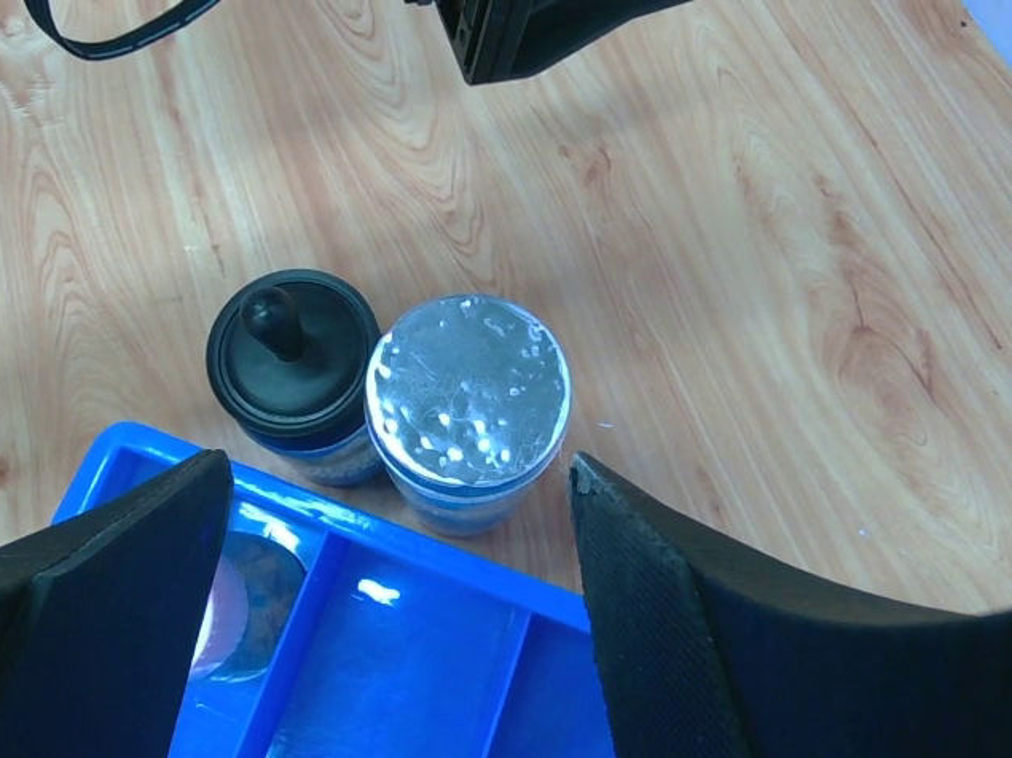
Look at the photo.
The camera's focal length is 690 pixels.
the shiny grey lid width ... 5.5 centimeters.
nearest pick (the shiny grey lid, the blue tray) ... The shiny grey lid.
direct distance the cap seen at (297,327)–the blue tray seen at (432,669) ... 17.6 centimeters.
